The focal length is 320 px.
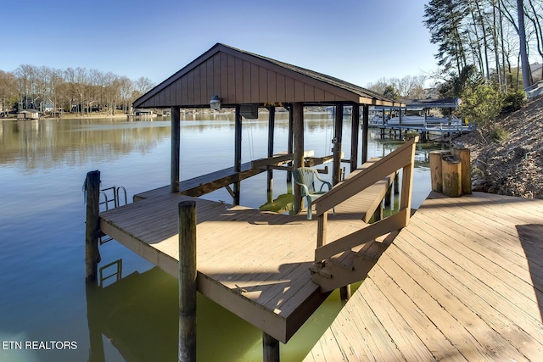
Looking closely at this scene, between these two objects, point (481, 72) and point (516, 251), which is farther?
point (481, 72)

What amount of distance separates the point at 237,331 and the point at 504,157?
1232cm

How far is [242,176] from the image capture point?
10.6 m

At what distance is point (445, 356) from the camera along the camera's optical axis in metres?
1.68

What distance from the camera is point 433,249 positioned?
9.99 feet

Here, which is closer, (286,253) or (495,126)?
(286,253)

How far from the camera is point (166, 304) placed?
575 cm

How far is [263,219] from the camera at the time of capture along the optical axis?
6098 mm

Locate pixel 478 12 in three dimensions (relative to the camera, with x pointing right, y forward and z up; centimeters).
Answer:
(1956, 2989, 1599)

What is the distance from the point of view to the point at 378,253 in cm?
310

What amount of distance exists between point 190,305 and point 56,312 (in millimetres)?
3538

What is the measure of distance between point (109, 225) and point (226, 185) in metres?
4.34

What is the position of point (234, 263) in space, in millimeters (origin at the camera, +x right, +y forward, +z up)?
(-493, 4215, -1099)

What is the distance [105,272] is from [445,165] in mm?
7326

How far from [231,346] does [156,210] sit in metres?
3.30

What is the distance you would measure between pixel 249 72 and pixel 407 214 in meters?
5.03

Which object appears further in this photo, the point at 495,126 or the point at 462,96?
the point at 462,96

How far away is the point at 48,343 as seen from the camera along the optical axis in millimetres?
4949

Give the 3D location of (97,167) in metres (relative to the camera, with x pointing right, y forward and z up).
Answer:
(-10.34, 18.81, 0.81)

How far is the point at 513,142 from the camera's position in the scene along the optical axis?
13.4 metres

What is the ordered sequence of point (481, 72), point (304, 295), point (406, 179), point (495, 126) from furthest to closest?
point (481, 72)
point (495, 126)
point (304, 295)
point (406, 179)

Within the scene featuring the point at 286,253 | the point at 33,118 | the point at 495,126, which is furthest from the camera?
the point at 33,118

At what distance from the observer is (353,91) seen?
5586mm
